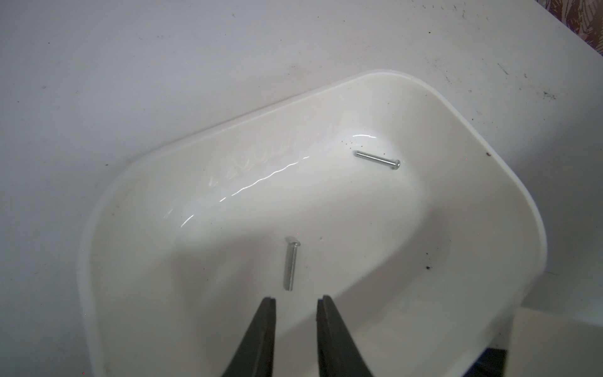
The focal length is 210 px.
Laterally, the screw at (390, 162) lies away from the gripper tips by 9.2 cm right.
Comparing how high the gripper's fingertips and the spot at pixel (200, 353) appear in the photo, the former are higher.
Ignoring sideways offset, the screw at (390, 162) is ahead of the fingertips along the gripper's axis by 13.5 cm.
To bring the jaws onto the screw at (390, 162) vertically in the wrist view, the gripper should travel 1.1 cm up.
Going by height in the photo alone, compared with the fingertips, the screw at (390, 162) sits higher.
